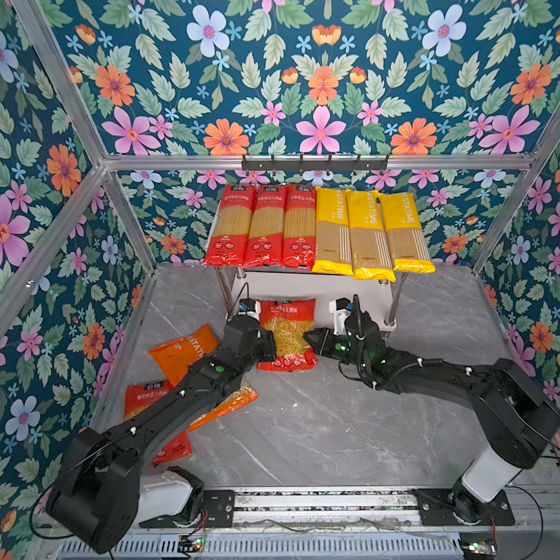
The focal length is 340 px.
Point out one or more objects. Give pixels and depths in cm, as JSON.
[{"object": "aluminium base rail", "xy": [284, 506], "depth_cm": 77.2}, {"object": "black hook rail", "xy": [273, 165], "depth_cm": 93.5}]
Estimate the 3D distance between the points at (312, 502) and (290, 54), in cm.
100.7
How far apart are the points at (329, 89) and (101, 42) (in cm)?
51.4
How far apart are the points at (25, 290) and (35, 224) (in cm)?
16.8
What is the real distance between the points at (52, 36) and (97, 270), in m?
0.544
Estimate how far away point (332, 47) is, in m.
0.748
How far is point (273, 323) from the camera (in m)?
0.866
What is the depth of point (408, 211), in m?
0.823
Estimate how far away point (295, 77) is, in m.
0.794
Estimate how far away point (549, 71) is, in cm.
79.0
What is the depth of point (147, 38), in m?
0.737
